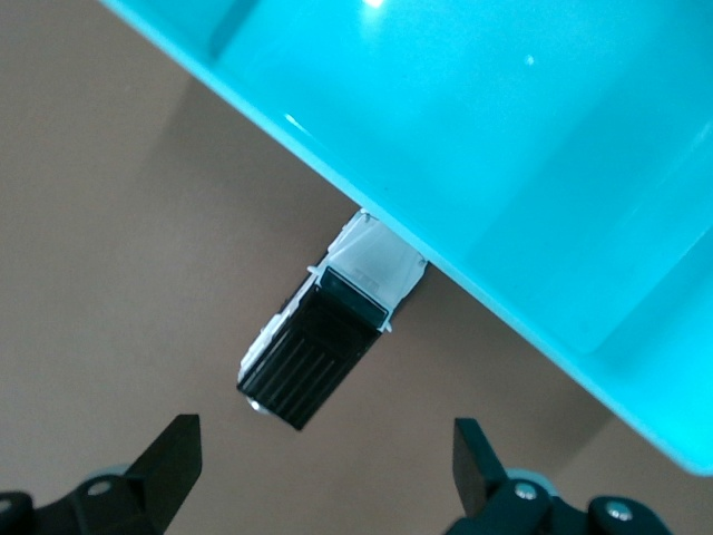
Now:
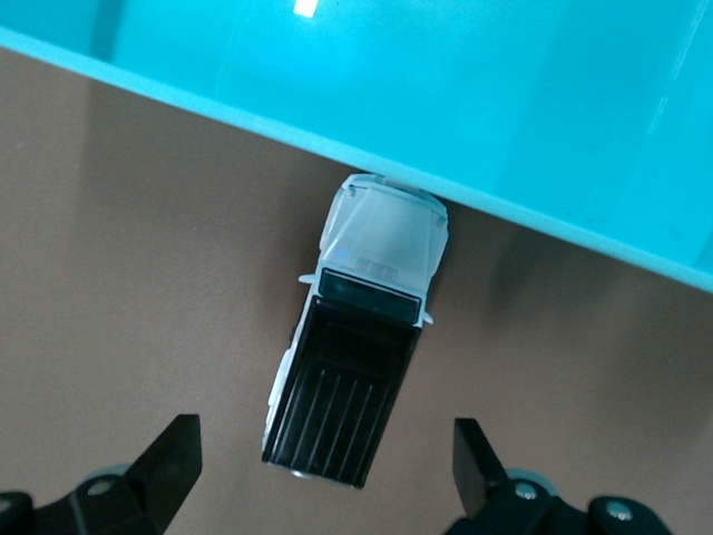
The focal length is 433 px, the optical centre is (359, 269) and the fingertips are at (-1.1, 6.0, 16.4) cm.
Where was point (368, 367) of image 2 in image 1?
[335, 347]
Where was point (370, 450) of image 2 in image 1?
[315, 406]
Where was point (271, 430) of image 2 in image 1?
[251, 368]
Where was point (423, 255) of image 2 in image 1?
[401, 282]
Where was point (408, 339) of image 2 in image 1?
[370, 337]
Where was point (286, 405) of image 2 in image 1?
[268, 353]
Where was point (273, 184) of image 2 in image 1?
[309, 190]
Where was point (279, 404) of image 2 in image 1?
[262, 350]
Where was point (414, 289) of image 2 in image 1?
[386, 303]
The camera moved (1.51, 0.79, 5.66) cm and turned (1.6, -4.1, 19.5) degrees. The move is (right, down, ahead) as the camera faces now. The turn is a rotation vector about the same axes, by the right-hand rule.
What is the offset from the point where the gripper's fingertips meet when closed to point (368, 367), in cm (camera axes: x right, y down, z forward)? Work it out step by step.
Match in image 1: (335, 347)
Lens distortion: small
With the camera's turn undone = (335, 347) rotated by (-1.6, 4.1, -19.5) degrees = (395, 358)
Parallax in x = 395 - 368 = 27 px
Pixels from centre = 395 - 359 = 36 px
Depth = (focal length * move right - pixels from centre * move ahead) / parallax = (433 * 1.51 - 36 * 5.66) / 27 = (653.83 - 203.76) / 27 = 450.07 / 27 = 16.7 cm
Right of the camera = (x - centre x) * depth / focal length = (368 - 359) * 16.7 / 433 = 0.3 cm
Down from the camera = (y - centre y) * depth / focal length = (367 - 269) * 16.7 / 433 = 3.8 cm
From the fingertips = (right, down, depth) - fingertips = (0.3, 3.8, 16.7) - (-1.1, 6.0, 16.4) = (1.4, -2.2, 0.3) cm
Between the fingers? no
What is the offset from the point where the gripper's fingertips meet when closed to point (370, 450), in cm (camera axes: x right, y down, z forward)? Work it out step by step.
Match in image 1: (315, 406)
Lens distortion: small
With the camera's turn undone = (315, 406) rotated by (-1.6, 4.1, -19.5) degrees = (396, 421)
Parallax in y = 421 - 450 = -29 px
Pixels from centre = 421 - 269 = 152 px
Depth = (focal length * move down - pixels from centre * move ahead) / parallax = (433 * 0.79 - 152 * 5.66) / (-29) = (342.07 - 860.32) / (-29) = -518.25 / (-29) = 17.9 cm
Right of the camera = (x - centre x) * depth / focal length = (370 - 359) * 17.9 / 433 = 0.5 cm
Down from the camera = (y - centre y) * depth / focal length = (450 - 269) * 17.9 / 433 = 7.5 cm
From the fingertips = (right, down, depth) - fingertips = (0.5, 7.5, 17.9) - (-1.1, 6.0, 16.4) = (1.6, 1.5, 1.5) cm
Between the fingers? maybe
